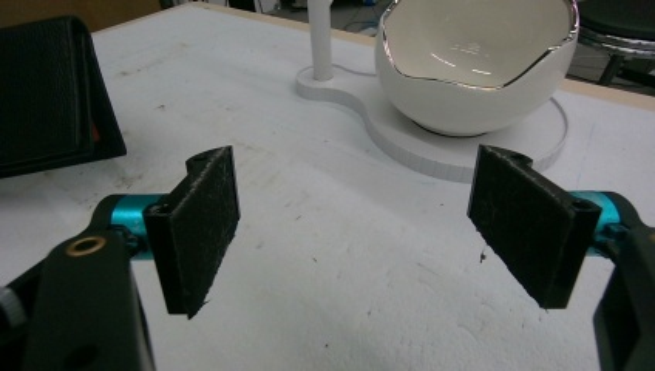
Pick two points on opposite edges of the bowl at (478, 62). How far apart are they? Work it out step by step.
True span ≈ 12.4 cm
Edges: (376, 68), (567, 68)
Span in the image = 567 - 376 = 191 px
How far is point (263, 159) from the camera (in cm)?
27.8
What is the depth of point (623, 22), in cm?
76.7
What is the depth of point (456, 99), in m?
0.22
